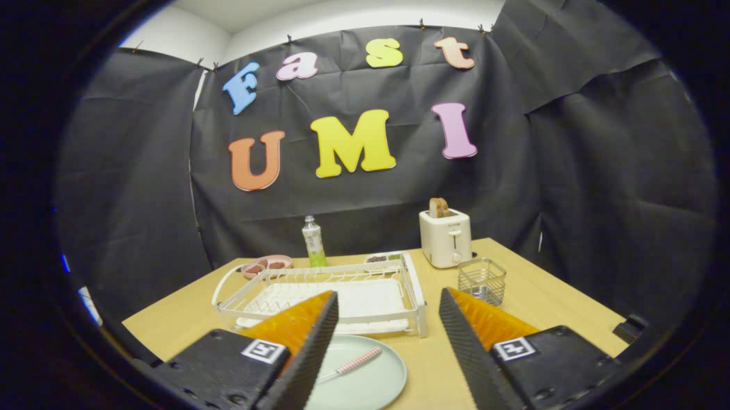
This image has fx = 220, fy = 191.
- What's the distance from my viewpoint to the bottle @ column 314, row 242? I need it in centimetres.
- 70.4 centimetres.
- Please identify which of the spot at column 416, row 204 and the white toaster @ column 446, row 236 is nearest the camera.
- The white toaster @ column 446, row 236.
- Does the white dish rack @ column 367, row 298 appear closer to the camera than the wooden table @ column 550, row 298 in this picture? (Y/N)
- N.
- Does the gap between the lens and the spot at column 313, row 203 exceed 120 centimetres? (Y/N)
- N.
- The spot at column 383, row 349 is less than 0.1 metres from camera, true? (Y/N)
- N.
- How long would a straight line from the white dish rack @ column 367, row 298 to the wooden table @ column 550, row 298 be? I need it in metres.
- 0.409 metres.
